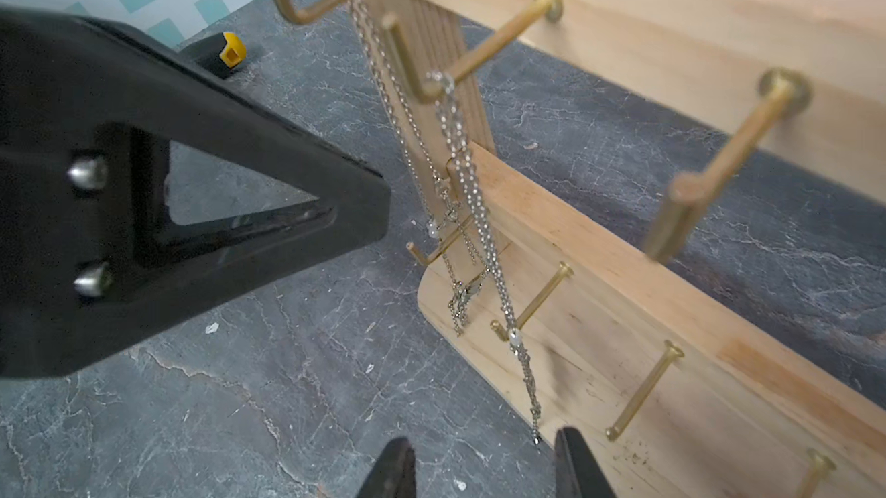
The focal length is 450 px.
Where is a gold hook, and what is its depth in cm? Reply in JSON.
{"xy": [694, 190], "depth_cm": 5.1}
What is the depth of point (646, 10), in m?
0.069
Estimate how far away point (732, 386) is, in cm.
12.2
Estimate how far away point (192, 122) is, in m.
0.098
